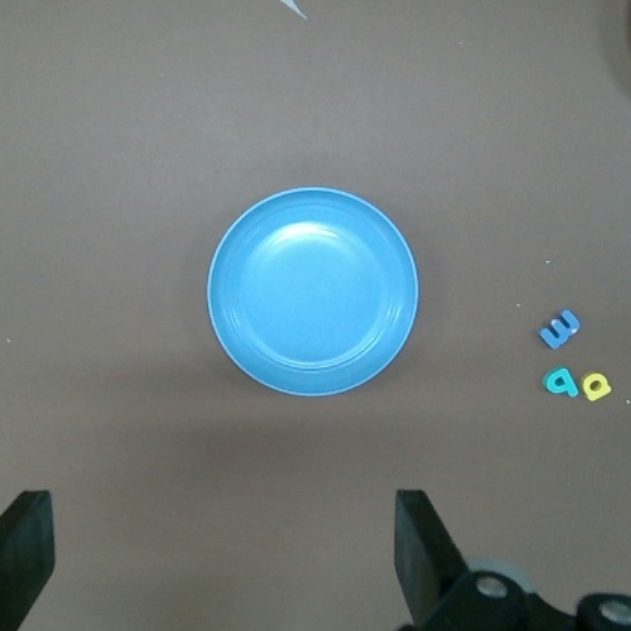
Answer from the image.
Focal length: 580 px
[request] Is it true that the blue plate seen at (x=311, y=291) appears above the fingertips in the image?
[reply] yes
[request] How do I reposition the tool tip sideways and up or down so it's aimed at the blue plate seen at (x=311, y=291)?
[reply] right by 56 mm / up by 20 mm
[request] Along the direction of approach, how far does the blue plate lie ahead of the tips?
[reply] 402 mm
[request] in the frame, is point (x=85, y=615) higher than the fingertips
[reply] no
